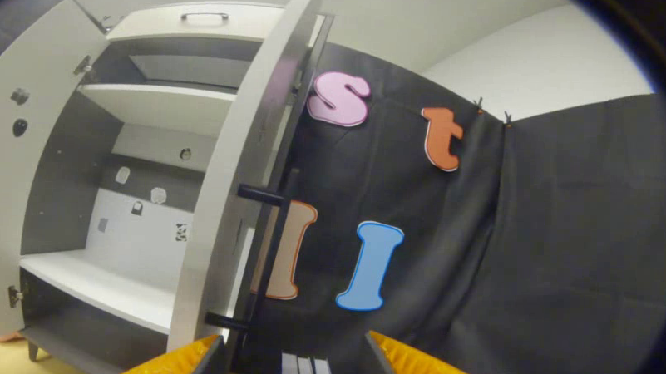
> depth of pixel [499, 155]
I'd estimate 95.1 cm.
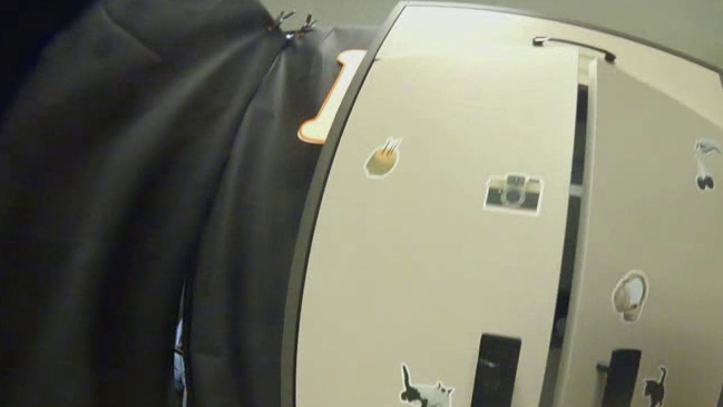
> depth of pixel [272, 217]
I'd estimate 76.6 cm.
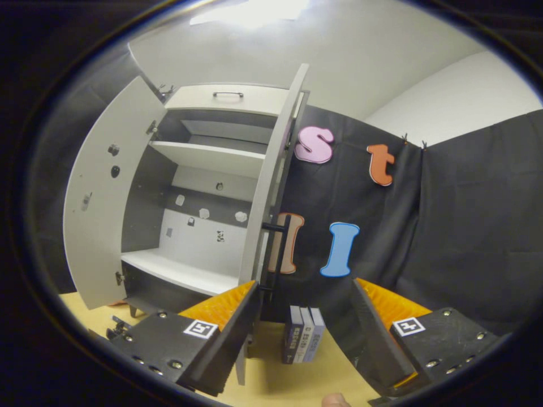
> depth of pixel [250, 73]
I'd estimate 135.9 cm.
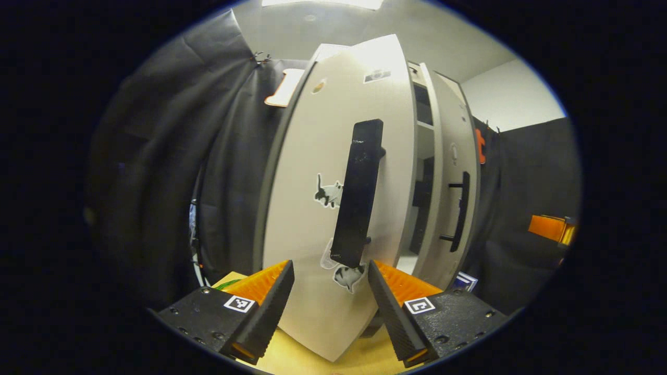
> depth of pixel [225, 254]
I'd estimate 57.5 cm.
